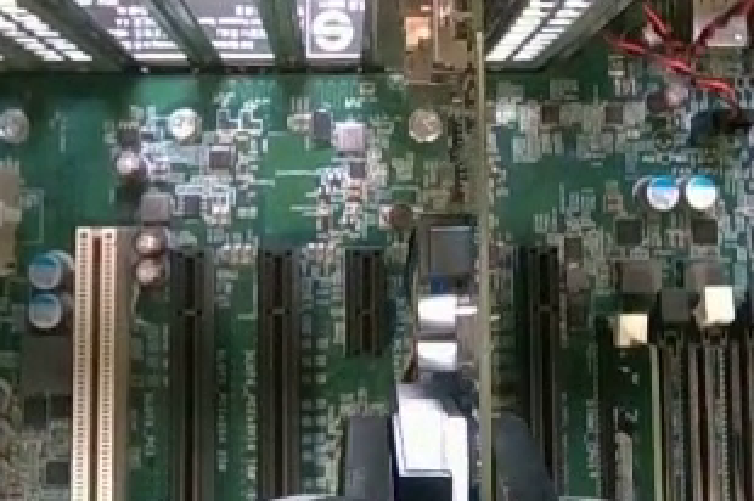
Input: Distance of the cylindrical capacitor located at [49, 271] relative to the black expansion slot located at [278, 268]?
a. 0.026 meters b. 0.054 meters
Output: b.
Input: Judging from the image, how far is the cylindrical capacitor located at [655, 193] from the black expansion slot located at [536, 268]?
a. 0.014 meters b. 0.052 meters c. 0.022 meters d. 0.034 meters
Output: d.
